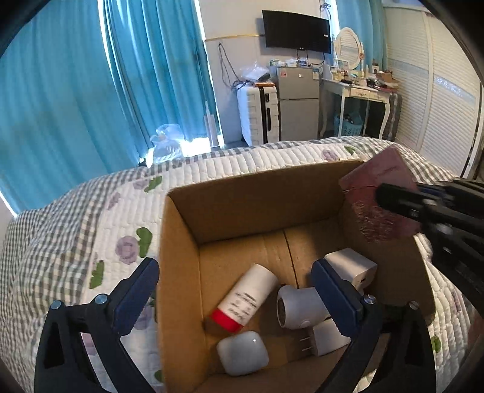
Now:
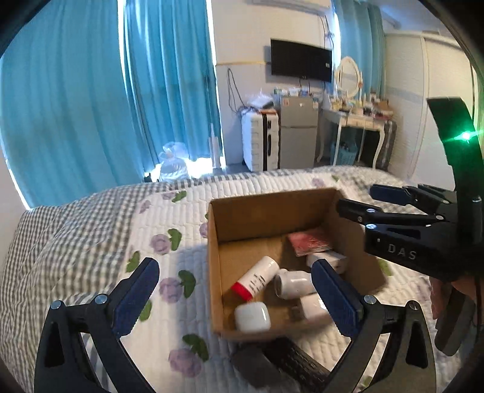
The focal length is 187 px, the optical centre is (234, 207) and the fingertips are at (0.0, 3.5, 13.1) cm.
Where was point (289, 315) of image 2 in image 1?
[297, 348]
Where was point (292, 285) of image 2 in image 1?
[300, 308]
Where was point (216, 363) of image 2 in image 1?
out of view
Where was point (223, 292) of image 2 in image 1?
[205, 315]
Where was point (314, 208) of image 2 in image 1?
[327, 191]
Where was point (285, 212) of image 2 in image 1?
[288, 198]
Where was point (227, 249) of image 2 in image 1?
[209, 253]
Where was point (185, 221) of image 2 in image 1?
[158, 216]
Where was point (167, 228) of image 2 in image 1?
[136, 227]
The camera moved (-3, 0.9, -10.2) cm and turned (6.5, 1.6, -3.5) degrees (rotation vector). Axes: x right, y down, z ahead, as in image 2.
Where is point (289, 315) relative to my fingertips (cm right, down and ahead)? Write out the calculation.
In image 1: (297, 348)
Lens distortion: too large to triangulate
Depth ≈ 24.1 cm
Right of the camera ≈ 8.3 cm
Down from the camera ≈ 16.5 cm
Offset = (right, down, depth) − fingertips = (8.3, 16.5, 24.1) − (0.0, 3.5, 13.1) = (8.3, 13.0, 11.0) cm
Would the fingertips close on that exact spot? no
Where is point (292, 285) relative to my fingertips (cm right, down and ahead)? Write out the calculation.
In image 1: (300, 308)
Lens distortion: too large to triangulate
Depth ≈ 24.0 cm
Right of the camera ≈ 8.2 cm
Down from the camera ≈ 11.1 cm
Offset = (right, down, depth) − fingertips = (8.2, 11.1, 24.0) − (0.0, 3.5, 13.1) = (8.2, 7.6, 10.9) cm
Would the fingertips close on that exact spot? no
